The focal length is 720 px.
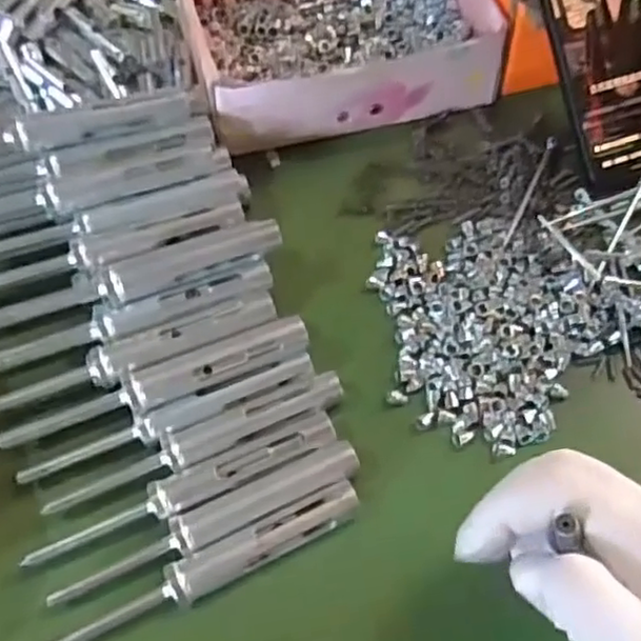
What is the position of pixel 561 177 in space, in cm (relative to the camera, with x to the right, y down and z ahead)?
(14.4, -8.5, 42.0)

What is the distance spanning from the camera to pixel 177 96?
1.305 ft

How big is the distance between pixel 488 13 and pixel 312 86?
0.11 m

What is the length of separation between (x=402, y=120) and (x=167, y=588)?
0.984 feet

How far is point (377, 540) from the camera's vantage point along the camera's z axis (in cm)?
33.4

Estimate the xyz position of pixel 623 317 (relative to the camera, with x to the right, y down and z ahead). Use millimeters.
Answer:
(159, -2, 363)

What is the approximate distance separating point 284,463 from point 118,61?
0.925 feet

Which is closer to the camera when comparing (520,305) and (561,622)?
(561,622)

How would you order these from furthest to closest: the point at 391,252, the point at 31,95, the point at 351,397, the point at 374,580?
1. the point at 31,95
2. the point at 391,252
3. the point at 351,397
4. the point at 374,580

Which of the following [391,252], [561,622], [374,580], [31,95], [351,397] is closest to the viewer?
[561,622]

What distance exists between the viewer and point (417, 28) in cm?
46.7

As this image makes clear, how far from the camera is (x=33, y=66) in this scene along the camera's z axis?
0.46m

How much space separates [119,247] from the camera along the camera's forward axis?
38.6 cm

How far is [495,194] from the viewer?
0.41 metres

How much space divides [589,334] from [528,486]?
0.455 feet

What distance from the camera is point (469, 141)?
0.44 m

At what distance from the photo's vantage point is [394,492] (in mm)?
339

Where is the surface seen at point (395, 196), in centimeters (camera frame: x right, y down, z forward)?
(4.5, -7.3, 42.3)

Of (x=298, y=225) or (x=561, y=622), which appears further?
(x=298, y=225)

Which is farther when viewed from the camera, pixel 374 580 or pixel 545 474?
pixel 374 580

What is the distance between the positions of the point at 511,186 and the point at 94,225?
23.1 centimetres

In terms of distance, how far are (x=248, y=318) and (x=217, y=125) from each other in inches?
5.08

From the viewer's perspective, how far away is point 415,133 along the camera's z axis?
0.43 metres
